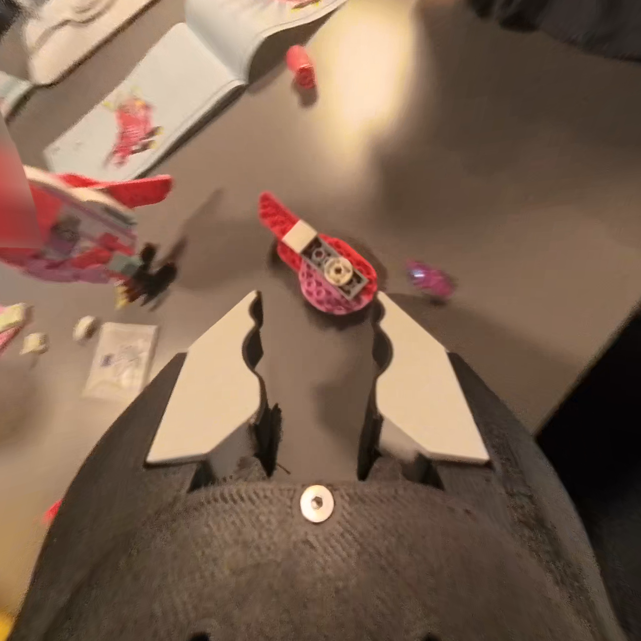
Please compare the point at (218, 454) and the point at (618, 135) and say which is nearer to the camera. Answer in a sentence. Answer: Weighing the point at (218, 454) against the point at (618, 135) for camera distance, the nearer is the point at (218, 454).
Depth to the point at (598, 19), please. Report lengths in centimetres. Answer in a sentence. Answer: Looking through the camera, the point at (598, 19) is about 14.3 cm away.
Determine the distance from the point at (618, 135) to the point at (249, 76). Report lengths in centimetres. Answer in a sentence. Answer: The real-world distance between the point at (618, 135) and the point at (249, 76) is approximately 26.0 cm.
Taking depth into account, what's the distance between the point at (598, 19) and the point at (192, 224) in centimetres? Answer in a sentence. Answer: Measured in 3D, the distance from the point at (598, 19) to the point at (192, 224) is 27.0 cm.
